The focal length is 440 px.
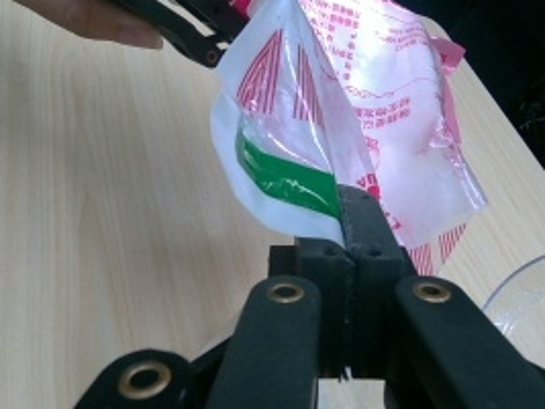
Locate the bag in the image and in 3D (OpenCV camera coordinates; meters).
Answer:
(372, 72), at (0.039, -0.052, 0.171)

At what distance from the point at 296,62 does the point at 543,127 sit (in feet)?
6.793

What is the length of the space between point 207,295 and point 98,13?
0.508 ft

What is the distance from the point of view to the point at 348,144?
0.129 meters

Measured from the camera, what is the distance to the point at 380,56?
0.174m

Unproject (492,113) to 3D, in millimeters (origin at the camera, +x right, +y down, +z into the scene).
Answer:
(293, -120, 569)

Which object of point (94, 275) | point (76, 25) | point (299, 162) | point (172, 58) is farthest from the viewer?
point (172, 58)

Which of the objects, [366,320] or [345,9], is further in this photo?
[345,9]

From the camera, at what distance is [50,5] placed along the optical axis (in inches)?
6.65

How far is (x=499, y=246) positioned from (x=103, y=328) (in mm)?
350

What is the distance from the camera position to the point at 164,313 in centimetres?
24.1

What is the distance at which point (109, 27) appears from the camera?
17.7 centimetres

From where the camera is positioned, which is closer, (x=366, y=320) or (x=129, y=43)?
(x=366, y=320)

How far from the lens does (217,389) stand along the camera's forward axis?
5.4 centimetres

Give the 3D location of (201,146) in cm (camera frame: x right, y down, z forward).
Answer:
(-5.0, -4.2, 31.8)

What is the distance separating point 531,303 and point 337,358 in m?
0.122

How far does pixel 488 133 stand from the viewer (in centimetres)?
52.9

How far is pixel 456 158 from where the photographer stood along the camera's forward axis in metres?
0.153
